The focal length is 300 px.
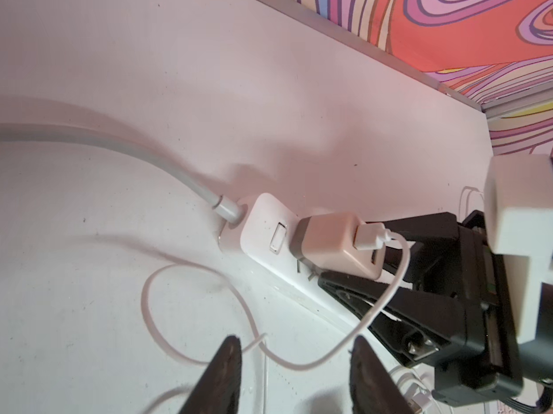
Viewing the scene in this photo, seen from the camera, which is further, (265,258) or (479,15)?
(479,15)

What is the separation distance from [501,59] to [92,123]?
59.4 cm

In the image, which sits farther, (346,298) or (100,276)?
(346,298)

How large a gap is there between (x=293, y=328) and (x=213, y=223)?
9.5cm

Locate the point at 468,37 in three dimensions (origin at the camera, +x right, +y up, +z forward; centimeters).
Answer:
(27.3, 22.6, 39.0)

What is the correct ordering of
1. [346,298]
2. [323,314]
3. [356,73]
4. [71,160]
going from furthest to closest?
[356,73] → [323,314] → [346,298] → [71,160]

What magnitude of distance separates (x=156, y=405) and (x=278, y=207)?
118 mm

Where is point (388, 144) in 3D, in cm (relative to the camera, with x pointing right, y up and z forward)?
(13.2, 6.9, 33.6)

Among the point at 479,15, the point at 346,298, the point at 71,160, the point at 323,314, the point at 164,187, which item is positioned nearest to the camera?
the point at 71,160

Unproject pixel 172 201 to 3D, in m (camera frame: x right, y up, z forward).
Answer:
(-0.060, 0.004, 0.177)

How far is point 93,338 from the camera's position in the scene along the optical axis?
0.489 feet

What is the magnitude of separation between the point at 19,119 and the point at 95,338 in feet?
0.33

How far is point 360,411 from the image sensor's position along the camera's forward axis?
80 mm

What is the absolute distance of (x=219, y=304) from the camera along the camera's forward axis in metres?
0.19

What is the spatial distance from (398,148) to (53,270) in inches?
13.29

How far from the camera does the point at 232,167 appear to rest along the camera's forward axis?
0.20m

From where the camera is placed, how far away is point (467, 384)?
0.16 m

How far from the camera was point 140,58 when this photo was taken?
0.17 metres

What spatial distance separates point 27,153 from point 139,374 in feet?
0.37

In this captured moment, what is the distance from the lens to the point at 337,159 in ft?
0.90

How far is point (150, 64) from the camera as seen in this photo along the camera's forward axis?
6.99 inches

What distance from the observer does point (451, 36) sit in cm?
38.6

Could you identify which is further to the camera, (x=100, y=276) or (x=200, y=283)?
(x=200, y=283)
